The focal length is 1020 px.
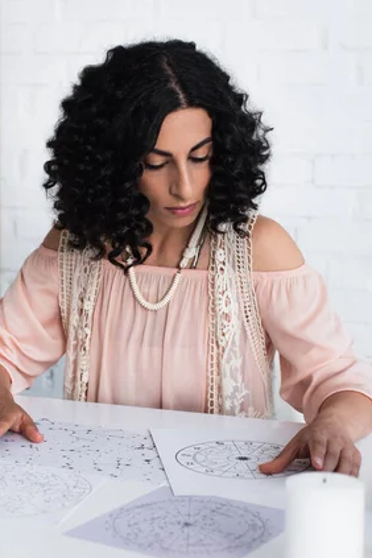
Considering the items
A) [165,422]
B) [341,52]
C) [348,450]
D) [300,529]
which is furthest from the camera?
[341,52]

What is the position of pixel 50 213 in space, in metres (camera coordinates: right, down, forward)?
(-0.37, -0.18, 2.79)

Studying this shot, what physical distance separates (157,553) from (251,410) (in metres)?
0.67

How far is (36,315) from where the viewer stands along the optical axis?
5.56 feet

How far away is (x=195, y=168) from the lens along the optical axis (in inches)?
60.4

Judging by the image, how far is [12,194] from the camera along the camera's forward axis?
2825mm

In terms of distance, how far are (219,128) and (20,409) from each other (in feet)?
1.74

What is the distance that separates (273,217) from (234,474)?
4.77 feet

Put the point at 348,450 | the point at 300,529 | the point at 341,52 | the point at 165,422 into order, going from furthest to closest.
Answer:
the point at 341,52
the point at 165,422
the point at 348,450
the point at 300,529

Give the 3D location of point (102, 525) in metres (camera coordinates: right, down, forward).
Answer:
(-0.09, 0.25, 1.05)

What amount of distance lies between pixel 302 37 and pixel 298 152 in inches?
11.0

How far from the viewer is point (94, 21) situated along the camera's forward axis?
268 cm

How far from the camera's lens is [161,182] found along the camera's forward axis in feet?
5.00

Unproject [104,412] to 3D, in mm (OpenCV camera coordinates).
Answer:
(-119, 196, 1506)

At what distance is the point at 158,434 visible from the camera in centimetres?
138

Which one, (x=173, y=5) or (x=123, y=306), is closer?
(x=123, y=306)

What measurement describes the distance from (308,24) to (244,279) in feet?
3.69

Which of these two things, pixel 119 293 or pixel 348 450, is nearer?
pixel 348 450

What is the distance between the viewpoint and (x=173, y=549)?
0.99 m

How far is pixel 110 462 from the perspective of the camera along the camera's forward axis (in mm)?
1261

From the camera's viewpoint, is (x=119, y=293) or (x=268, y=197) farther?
(x=268, y=197)

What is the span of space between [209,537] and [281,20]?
1776 mm

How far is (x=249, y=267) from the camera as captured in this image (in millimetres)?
1607
